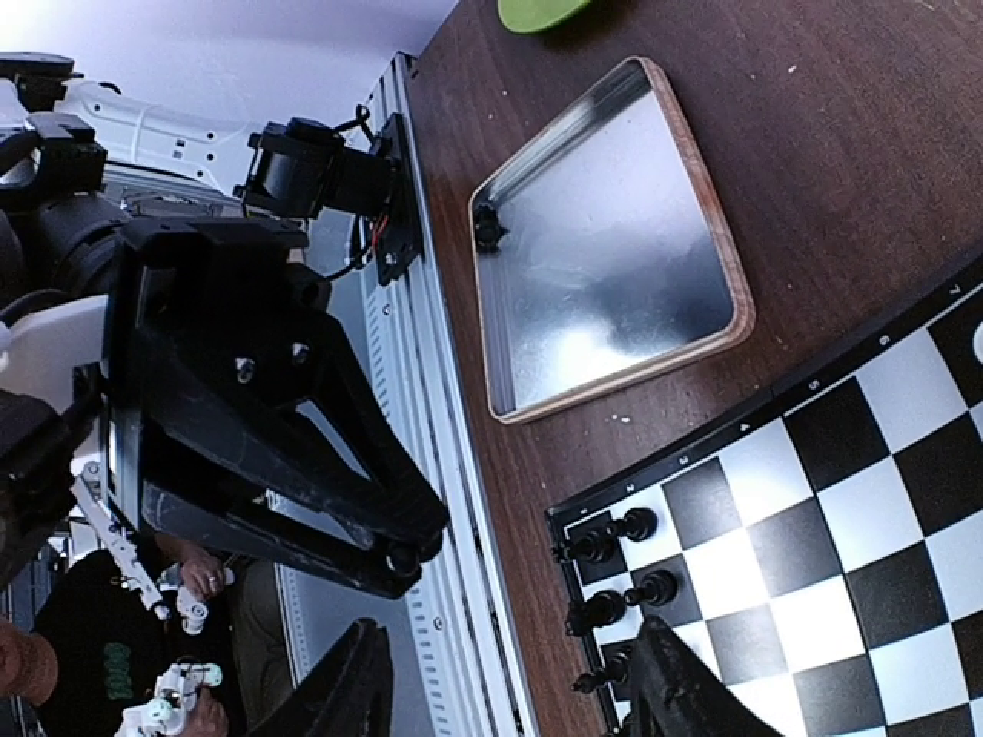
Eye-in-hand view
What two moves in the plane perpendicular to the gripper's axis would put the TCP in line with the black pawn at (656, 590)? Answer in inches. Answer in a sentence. The sideways and vertical offset from the gripper's axis to the black pawn at (656, 590) is 2.5 in to the right and 3.2 in down.
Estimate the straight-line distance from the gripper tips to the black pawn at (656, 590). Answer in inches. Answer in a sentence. The separation between the fingertips and the black pawn at (656, 590) measures 5.3 in.
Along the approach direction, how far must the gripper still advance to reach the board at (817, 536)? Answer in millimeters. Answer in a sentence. In the gripper's forward direction, the gap from the tips to the board at (817, 536) measures 58 mm.
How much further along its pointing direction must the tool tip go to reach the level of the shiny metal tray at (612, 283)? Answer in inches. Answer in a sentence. Moving straight along its axis, the tool tip reaches the level of the shiny metal tray at (612, 283) after 7.9 in.
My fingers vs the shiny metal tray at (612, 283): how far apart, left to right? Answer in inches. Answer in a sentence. For the fingers to line up with the shiny metal tray at (612, 283), the hand should shift 2.2 in to the right.
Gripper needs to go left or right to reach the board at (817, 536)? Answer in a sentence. The board at (817, 536) is positioned to the gripper's right.
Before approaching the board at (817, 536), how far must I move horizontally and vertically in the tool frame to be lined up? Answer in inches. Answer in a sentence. The sideways and vertical offset from the gripper's axis to the board at (817, 536) is 4.5 in to the right and 1.3 in down.
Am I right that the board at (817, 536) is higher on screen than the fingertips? Yes.
